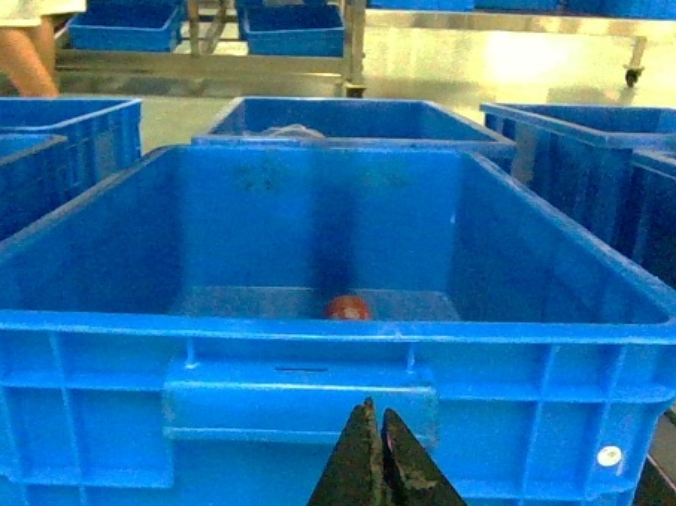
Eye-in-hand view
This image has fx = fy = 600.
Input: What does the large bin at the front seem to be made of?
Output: It seems to be made of plastic.
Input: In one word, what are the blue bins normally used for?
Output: Storage
Input: Depth ordering question: the spot at pixel 32,472 in front of the spot at pixel 584,211 relative to the camera?
Output: yes
Input: quick check: the spot at 349,306 or the spot at pixel 152,451 closer to cam?
Output: spot at pixel 152,451
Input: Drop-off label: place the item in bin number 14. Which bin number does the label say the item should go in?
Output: The item should go in bin number 14.
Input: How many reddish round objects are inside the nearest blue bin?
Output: There is one reddish round object in the nearest bin.
